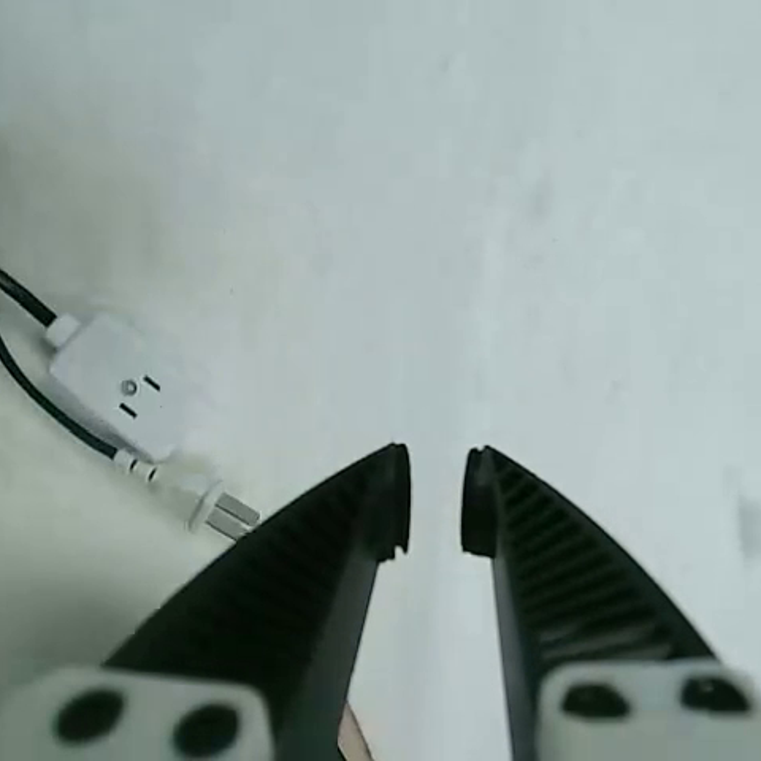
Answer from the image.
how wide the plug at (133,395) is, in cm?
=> approx. 3.4cm
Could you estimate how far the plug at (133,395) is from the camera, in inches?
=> approx. 9.2in
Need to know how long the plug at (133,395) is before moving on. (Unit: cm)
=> approx. 5.5cm
